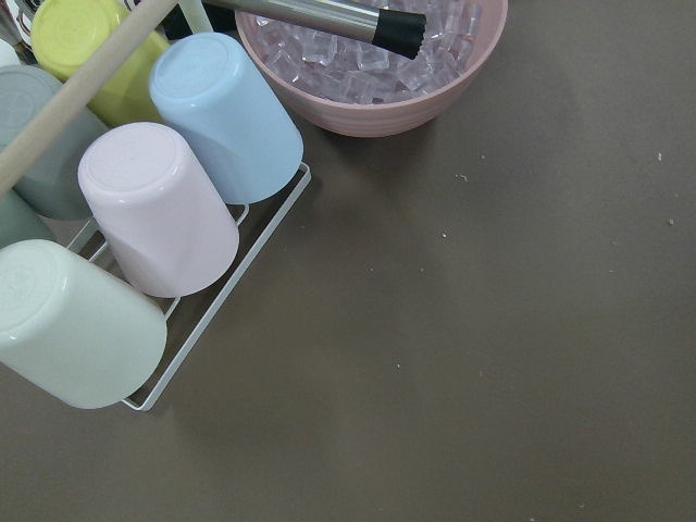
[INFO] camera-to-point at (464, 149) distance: 43 cm
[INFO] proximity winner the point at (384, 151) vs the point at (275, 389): The point at (275, 389)
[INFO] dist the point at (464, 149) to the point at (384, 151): 7 cm
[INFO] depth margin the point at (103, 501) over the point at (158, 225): 9 cm
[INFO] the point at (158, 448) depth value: 36 cm
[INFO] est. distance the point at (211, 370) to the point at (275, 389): 5 cm
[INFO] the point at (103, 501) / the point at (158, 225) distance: 22 cm
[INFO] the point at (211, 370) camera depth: 38 cm
